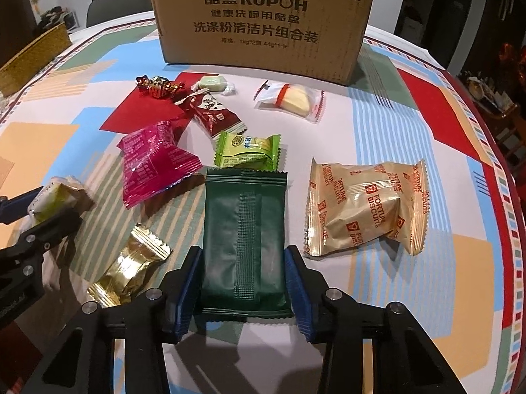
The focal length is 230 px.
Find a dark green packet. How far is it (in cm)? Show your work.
Location: (244, 202)
Edges: (203, 243), (283, 242)
Span in the image = √((283 − 203)² + (243 − 242)²) = 80 px
True span ≈ 4.3 cm
Depth = focal length × true span / span in the image = 230 × 4.3 / 80 = 12.4 cm
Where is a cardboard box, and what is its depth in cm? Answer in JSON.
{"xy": [269, 8], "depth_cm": 16.2}
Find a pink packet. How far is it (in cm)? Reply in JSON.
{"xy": [155, 164], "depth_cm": 13.0}
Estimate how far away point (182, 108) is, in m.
0.182
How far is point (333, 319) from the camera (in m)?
0.063
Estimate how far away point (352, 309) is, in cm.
6.3
